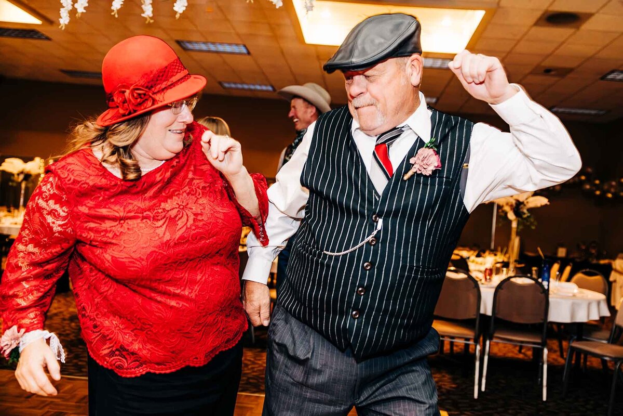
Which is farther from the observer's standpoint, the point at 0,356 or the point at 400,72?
the point at 0,356

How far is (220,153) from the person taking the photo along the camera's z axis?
61.4 inches

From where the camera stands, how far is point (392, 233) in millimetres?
1463

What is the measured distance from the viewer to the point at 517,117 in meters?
1.35

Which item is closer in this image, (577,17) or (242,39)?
(577,17)

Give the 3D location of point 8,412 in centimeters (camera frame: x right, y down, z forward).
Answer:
(-178, 120, 319)

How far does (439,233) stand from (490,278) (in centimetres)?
395

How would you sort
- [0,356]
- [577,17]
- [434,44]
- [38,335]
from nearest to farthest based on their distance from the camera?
[38,335]
[0,356]
[577,17]
[434,44]

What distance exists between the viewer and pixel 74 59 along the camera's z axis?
9.38 m

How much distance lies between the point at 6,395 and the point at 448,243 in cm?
317

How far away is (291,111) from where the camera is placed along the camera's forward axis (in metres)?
4.48

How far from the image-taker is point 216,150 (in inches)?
61.5

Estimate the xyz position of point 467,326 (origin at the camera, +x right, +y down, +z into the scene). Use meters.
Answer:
(1.34, 1.02, 4.67)

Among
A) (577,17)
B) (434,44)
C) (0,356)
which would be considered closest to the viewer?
(0,356)

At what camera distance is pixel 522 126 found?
1.36 meters

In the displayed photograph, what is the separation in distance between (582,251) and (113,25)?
9.74 m

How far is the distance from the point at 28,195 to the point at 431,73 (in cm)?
702

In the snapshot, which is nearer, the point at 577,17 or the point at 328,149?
the point at 328,149

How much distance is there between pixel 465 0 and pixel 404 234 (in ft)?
15.5

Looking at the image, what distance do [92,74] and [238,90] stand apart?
2.83 metres

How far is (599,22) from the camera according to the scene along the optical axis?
577 centimetres

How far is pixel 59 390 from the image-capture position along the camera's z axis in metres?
3.55

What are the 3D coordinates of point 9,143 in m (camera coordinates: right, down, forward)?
(-6.64, -1.41, 11.95)
